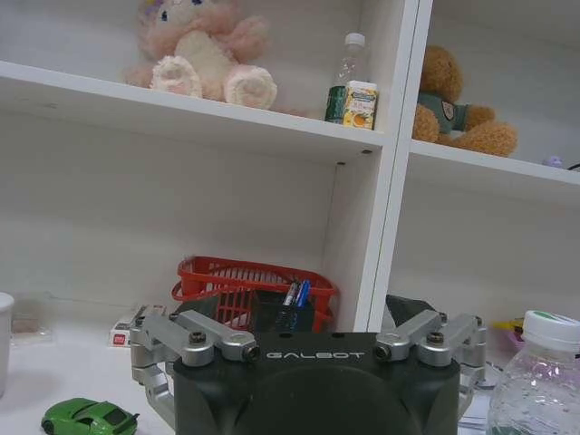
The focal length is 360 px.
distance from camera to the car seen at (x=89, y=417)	30.1 cm
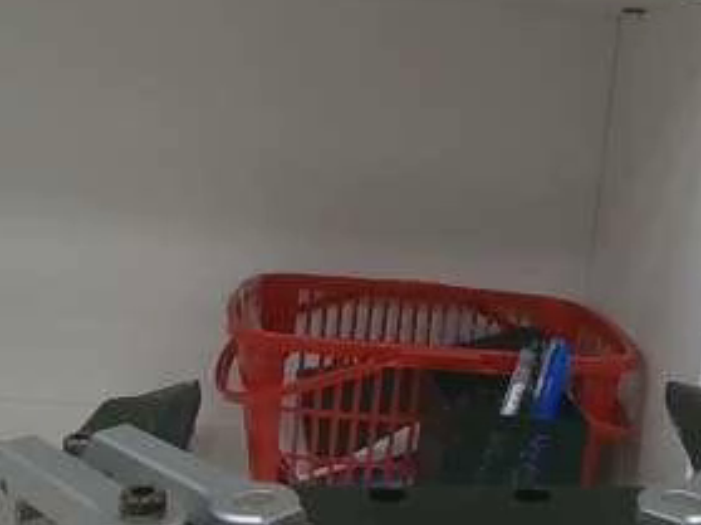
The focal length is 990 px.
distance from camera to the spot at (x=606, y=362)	56.8 cm
